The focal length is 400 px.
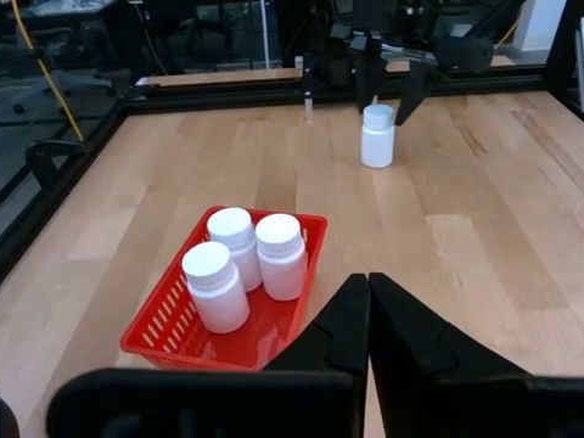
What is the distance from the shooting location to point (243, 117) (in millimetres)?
656

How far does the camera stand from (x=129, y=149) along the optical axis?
0.603 m

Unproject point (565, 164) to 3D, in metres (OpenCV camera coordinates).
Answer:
(0.349, -0.069, 0.477)

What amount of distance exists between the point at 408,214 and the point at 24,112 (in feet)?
11.045

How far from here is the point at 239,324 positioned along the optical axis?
332 mm

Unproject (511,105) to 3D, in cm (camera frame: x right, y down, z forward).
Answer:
(35.6, -18.4, 61.3)

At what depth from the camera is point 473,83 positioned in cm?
65.2

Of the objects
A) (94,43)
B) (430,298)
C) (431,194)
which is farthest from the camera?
(94,43)

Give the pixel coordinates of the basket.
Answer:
(162,327)

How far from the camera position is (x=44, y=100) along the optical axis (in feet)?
10.008

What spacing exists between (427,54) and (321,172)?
0.185 m

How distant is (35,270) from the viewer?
41.5cm

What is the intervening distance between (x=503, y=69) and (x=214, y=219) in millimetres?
617

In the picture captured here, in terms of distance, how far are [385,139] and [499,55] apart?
1.661 ft

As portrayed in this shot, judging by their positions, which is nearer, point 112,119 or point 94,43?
point 112,119

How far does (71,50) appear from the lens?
297.9 cm

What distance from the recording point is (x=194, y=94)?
27.92 inches

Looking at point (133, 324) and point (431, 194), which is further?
point (431, 194)
